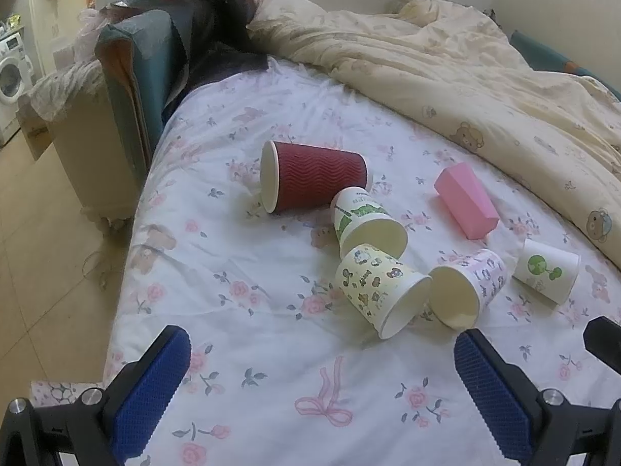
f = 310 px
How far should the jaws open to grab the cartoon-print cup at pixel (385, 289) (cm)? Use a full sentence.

Measured across, the cartoon-print cup at pixel (385, 289) comes to 5.7 cm.

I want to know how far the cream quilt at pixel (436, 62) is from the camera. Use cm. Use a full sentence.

The camera sees the cream quilt at pixel (436, 62) at a depth of 70.4 cm.

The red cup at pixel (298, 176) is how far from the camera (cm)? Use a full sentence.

In this image, the depth of the red cup at pixel (298, 176) is roughly 33.9 cm.

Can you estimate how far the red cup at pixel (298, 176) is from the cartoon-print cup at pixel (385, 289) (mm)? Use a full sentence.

The straight-line distance between the cartoon-print cup at pixel (385, 289) and the red cup at pixel (298, 176) is 161 mm.

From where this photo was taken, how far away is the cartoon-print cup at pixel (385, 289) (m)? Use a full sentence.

Measured from the camera, the cartoon-print cup at pixel (385, 289) is 0.251 m away.

